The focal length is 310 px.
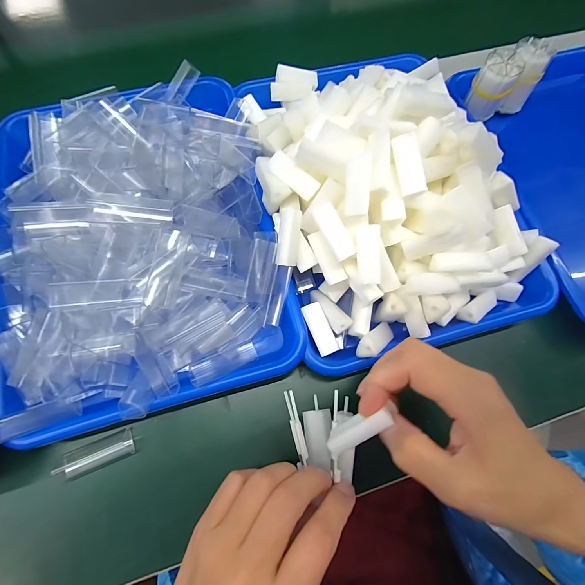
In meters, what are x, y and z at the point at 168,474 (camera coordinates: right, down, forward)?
(-0.310, 0.458, 0.775)

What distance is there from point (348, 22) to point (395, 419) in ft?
8.178

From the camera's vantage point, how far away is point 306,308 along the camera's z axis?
0.267 metres

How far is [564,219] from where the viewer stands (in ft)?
1.193

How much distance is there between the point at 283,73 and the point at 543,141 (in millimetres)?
310

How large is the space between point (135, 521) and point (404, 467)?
0.836 meters

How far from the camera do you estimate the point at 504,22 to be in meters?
1.440

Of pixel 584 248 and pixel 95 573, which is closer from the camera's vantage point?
pixel 584 248

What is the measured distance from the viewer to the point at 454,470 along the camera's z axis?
163 millimetres

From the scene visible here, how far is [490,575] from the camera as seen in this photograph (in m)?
0.227

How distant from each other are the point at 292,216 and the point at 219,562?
22.4 cm

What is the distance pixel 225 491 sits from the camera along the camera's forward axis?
19.1cm

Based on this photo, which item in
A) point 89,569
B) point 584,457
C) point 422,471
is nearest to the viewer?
point 422,471

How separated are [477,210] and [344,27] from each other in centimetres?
236.1

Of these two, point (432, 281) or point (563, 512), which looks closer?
point (563, 512)

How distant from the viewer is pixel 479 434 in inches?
6.55

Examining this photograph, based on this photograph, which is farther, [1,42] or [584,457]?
[1,42]

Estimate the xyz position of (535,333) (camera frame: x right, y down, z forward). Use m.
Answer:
(0.233, 0.039, 0.296)

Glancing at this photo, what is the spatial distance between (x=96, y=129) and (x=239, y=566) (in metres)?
0.339

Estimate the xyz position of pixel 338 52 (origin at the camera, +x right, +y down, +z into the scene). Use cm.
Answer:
(30.6, -161.1, 206.9)

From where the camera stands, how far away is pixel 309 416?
0.246 metres

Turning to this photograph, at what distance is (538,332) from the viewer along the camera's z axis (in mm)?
296

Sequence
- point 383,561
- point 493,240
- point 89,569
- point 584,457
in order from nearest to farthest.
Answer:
point 584,457, point 493,240, point 383,561, point 89,569
